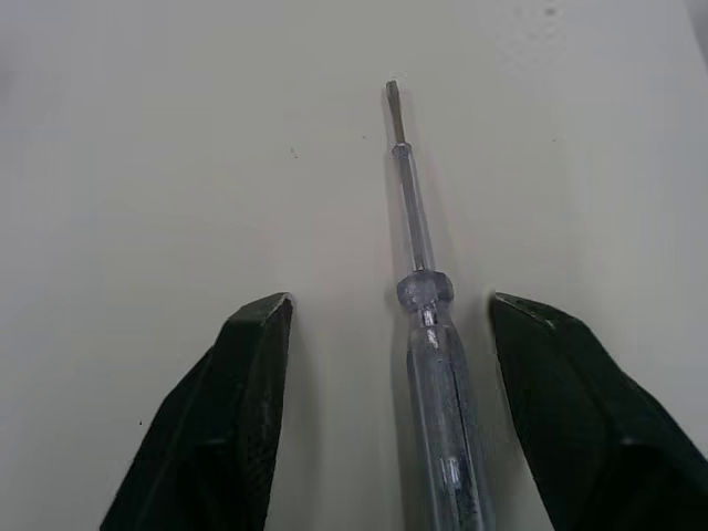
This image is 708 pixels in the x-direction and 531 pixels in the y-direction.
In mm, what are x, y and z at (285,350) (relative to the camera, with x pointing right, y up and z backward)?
(-16, -19, -99)

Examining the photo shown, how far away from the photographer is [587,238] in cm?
11.4

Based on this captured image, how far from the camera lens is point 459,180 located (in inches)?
4.72

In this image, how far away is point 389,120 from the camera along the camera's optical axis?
128 millimetres

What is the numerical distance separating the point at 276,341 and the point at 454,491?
0.146ft

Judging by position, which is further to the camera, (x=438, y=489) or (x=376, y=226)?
(x=376, y=226)

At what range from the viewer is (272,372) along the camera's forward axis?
0.286ft

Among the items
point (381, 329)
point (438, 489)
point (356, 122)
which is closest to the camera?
point (438, 489)

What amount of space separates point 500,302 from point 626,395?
0.128 feet

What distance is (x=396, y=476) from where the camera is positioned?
9.1 cm

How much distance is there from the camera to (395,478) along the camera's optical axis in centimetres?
9.1

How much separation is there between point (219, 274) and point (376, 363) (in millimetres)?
45

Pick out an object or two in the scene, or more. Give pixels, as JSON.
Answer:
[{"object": "clear screwdriver", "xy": [426, 322]}]

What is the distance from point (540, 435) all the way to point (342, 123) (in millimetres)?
94

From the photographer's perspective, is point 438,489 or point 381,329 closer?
point 438,489

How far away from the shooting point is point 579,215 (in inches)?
4.59

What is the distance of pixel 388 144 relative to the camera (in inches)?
4.89

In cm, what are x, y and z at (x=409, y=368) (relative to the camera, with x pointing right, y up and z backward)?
(1.1, -2.2, -9.4)
